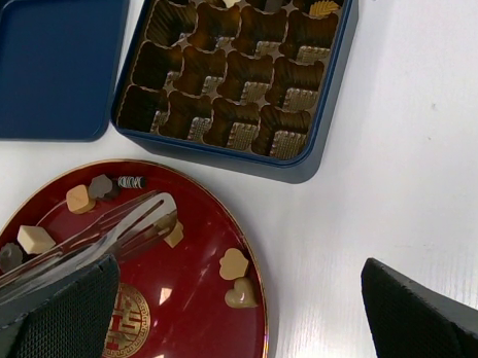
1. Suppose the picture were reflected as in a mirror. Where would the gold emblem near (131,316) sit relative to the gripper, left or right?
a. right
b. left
a. right
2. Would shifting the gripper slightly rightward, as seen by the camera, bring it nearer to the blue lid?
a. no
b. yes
a. no
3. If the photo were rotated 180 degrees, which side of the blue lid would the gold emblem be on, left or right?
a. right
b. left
b. left
